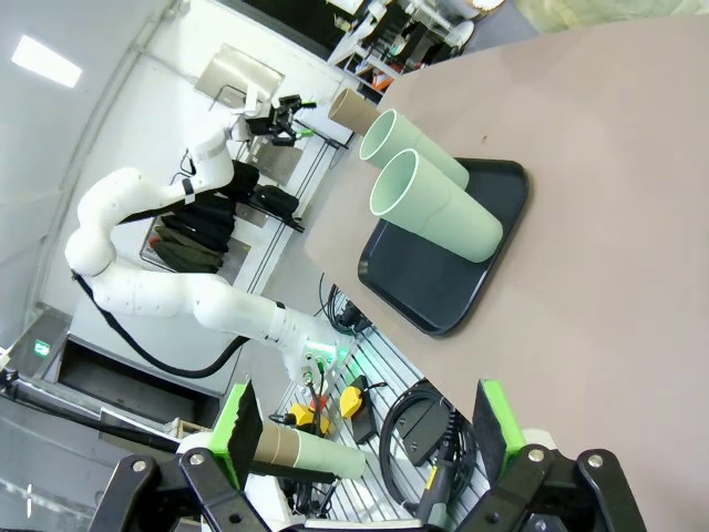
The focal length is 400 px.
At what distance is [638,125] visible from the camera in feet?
1.17

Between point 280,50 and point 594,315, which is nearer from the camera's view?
point 594,315

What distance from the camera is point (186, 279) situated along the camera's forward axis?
2.918 feet

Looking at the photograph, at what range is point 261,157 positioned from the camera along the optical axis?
4.10 metres

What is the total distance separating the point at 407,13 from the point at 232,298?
2854 millimetres

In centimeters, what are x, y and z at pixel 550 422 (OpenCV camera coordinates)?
(18.2, 14.0, 33.8)

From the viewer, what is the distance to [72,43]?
207.3cm

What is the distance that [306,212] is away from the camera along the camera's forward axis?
4.36 metres

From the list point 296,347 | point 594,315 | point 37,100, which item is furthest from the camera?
point 37,100

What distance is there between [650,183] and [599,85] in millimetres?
185

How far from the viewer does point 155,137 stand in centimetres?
363.6

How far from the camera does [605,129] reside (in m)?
0.40

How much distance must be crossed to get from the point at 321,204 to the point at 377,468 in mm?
3506

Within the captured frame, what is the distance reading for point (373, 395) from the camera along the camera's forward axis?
2.729 feet

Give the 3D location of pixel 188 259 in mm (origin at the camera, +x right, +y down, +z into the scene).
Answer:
(-1701, -168, 3776)

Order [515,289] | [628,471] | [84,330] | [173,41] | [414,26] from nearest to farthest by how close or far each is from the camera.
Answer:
[628,471] < [515,289] < [414,26] < [173,41] < [84,330]

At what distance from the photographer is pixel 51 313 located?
3.66m

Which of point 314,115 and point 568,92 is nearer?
point 568,92

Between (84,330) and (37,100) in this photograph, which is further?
(84,330)

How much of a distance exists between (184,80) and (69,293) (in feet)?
8.64

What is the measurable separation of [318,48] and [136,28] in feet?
6.56

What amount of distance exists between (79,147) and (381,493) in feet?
13.35

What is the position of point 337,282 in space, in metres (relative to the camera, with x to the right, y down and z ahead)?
(-0.047, 0.011, 0.859)
